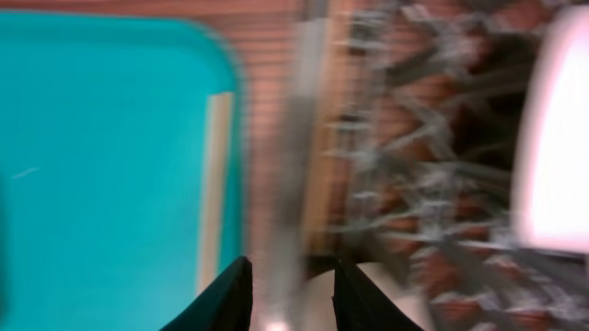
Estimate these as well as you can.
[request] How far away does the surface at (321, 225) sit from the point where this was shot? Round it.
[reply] about 8 inches
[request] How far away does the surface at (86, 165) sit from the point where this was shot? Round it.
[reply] about 8 inches
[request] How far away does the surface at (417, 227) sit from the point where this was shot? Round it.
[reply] about 9 inches
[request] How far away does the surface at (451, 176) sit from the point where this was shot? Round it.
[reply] about 8 inches
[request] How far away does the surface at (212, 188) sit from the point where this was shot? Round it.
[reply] about 9 inches
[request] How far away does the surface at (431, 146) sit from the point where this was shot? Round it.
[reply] about 8 inches
